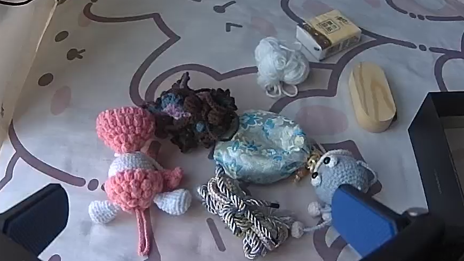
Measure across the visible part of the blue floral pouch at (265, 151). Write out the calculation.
Physical span ≈ 7.3 cm
Endpoints: (237, 129), (292, 173)
Apparent span = √((292 − 237)² + (173 − 129)²) = 70 px
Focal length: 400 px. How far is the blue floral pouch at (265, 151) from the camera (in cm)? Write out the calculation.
Depth = focal length × physical span / apparent span = 400 × 7.3 / 70 = 41.7 cm
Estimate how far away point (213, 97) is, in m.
0.41
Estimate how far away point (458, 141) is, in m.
0.41
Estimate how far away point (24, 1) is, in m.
0.55
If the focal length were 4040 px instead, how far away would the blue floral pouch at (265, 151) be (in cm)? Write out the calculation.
Depth = focal length × physical span / apparent span = 4040 × 7.3 / 70 = 421.3 cm
